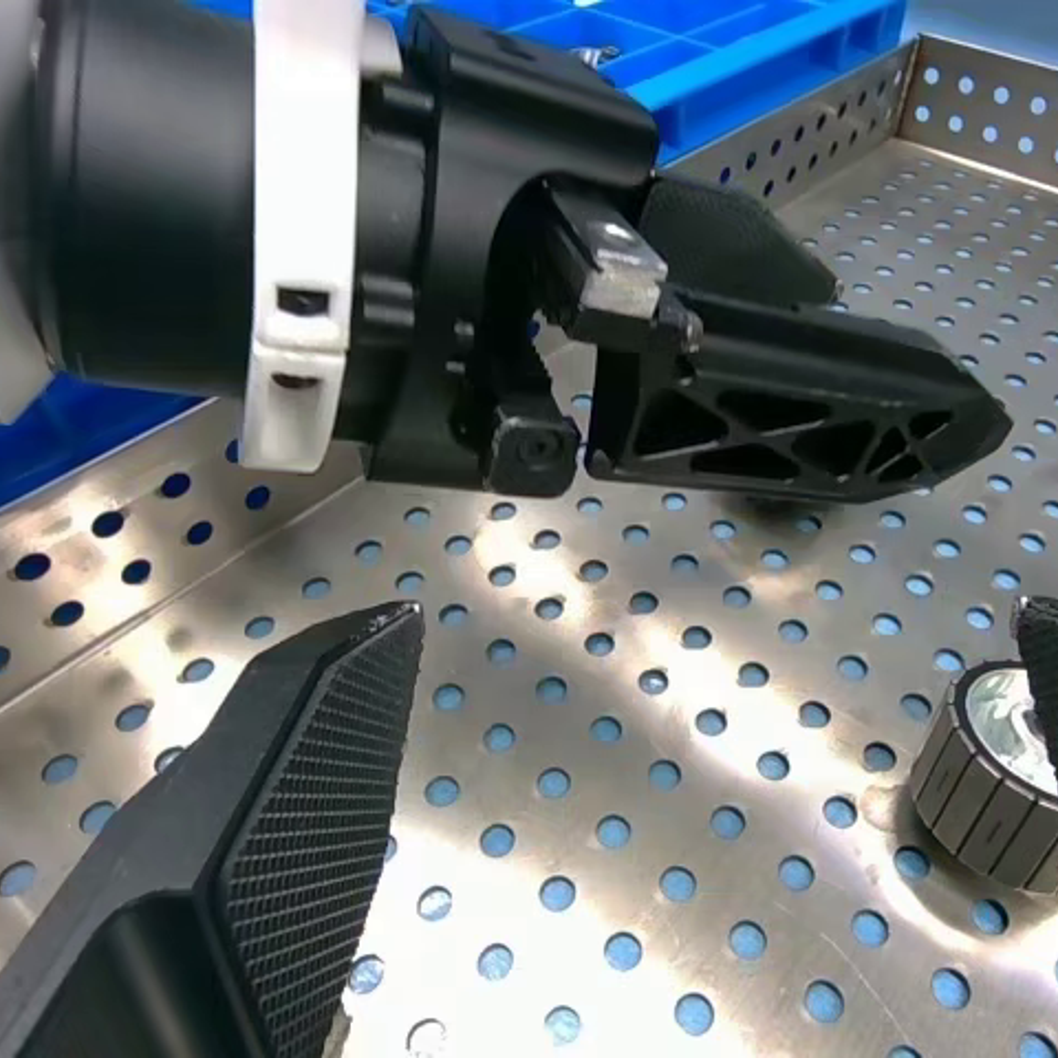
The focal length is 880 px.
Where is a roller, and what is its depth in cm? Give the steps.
Pixel: (986, 761)
Edge pixels: (954, 686), (1014, 889)
Apparent size = √((1014 − 954)² + (889 − 686)²) = 212 px
True size ≈ 4.1 cm
Distance from the camera = focal length × true size ÷ apparent size = 880 × 4.1 ÷ 212 = 17.0 cm
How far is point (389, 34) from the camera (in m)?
0.109
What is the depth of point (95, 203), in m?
0.095
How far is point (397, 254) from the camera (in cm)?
10.8
